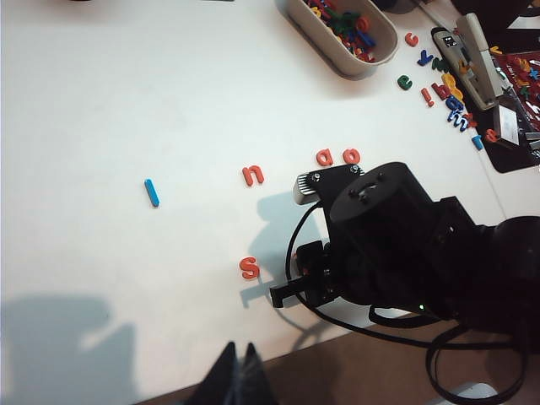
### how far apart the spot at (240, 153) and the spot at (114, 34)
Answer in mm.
It's about 213mm.

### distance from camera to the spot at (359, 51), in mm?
Approximately 591mm.

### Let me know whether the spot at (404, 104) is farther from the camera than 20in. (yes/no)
yes

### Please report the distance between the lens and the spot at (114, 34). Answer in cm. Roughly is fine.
Its depth is about 47cm.

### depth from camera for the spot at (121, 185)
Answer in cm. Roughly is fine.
About 41cm.

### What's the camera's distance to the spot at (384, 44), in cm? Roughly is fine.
Roughly 59cm.

